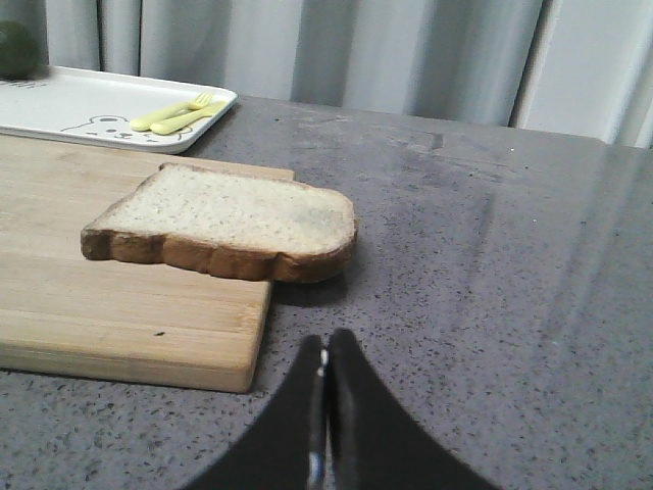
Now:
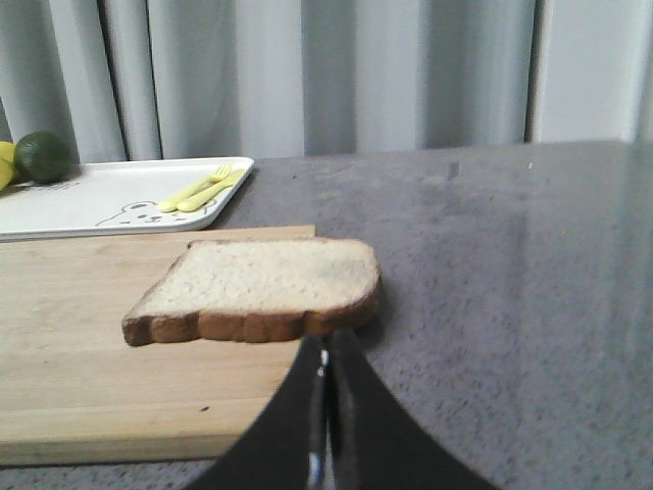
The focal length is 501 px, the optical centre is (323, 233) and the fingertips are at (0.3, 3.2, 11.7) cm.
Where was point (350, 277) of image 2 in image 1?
[327, 227]
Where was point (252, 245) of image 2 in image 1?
[229, 178]
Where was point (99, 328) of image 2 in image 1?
[54, 235]
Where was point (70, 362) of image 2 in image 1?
[20, 265]
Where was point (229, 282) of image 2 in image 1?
[200, 210]
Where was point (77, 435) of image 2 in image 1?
[19, 339]
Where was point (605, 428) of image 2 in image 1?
[548, 412]
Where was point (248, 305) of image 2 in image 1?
[219, 237]
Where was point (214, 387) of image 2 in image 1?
[172, 314]
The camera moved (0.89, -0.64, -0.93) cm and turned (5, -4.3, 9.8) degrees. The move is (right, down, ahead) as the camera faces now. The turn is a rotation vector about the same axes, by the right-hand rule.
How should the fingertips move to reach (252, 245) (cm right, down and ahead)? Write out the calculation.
In image 1: (229, 178)
Lens distortion: small
Corrected for the turn = (229, 178) rotated by (-5, 4.3, -9.8) degrees = (263, 235)
Parallax in x = 263 − 252 = 11 px
Pixels from centre = 263 − 323 = -60 px
Depth = (focal length × move right − pixels from centre × move ahead) / parallax = (501 × 0.89 − (-60) × (-0.93)) / 11 = (445.89 − 55.8) / 11 = 390.09 / 11 = 35.5 cm
Right of the camera = (x − centre x) × depth / focal length = (252 − 323) × 35.5 / 501 = -5.0 cm
Down from the camera = (y − centre y) × depth / focal length = (245 − 233) × 35.5 / 501 = 0.9 cm
From the fingertips = (right, down, depth) − fingertips = (-5.0, 0.9, 35.5) − (0.3, 3.2, 11.7) = (-5.3, -2.3, 23.8) cm
Between the fingers? no
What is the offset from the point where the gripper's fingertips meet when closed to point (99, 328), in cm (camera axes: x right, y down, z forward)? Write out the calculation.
In image 1: (54, 235)
Lens distortion: small
Corrected for the turn = (54, 235) rotated by (-5, 4.3, -9.8) degrees = (106, 319)
Parallax in y = 319 − 328 = -9 px, too small to triangulate
Estimated depth ≈ 30.0 cm
Right of the camera = (x − centre x) × depth / focal length = (99 − 323) × 30.0 / 501 = -13.4 cm
Down from the camera = (y − centre y) × depth / focal length = (328 − 233) × 30.0 / 501 = 5.7 cm
From the fingertips = (right, down, depth) − fingertips = (-13.4, 5.7, 30.0) − (0.3, 3.2, 11.7) = (-13.7, 2.5, 18.3) cm
Between the fingers? no
